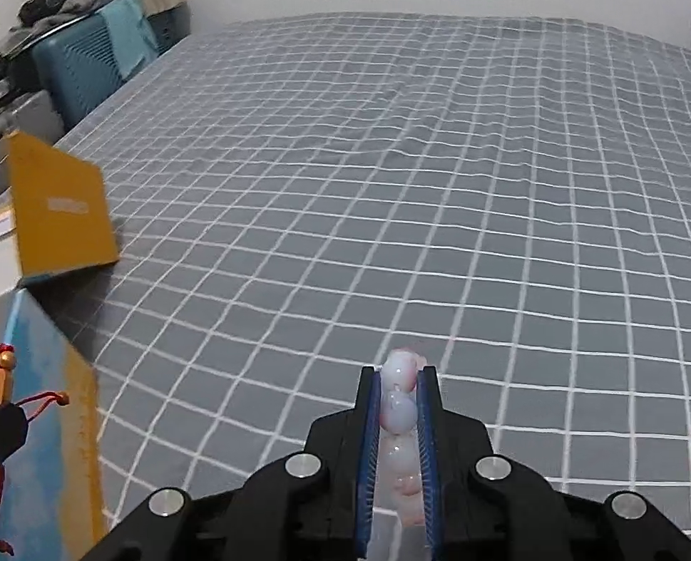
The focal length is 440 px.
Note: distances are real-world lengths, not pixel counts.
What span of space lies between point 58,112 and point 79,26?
0.23 m

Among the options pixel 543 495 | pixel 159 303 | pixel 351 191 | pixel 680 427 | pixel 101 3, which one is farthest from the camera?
pixel 101 3

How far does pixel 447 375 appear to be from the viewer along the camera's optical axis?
0.31 meters

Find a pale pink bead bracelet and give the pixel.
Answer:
(400,416)

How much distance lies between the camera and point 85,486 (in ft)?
0.85

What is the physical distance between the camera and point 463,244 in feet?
1.39

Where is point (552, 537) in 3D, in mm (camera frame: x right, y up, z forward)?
(30, -39, 52)

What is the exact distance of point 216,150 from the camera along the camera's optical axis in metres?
0.66

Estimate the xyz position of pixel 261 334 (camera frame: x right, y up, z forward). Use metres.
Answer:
(-0.072, -0.046, 0.370)

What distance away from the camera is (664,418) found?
24.7cm

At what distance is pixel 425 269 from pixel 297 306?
0.12 metres

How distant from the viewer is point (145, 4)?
0.98 m

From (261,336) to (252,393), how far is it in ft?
0.19

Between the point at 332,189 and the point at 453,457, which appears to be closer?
the point at 453,457

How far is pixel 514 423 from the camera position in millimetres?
274

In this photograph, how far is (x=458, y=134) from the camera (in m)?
0.59

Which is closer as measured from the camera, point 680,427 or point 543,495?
point 543,495

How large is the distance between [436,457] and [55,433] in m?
0.29
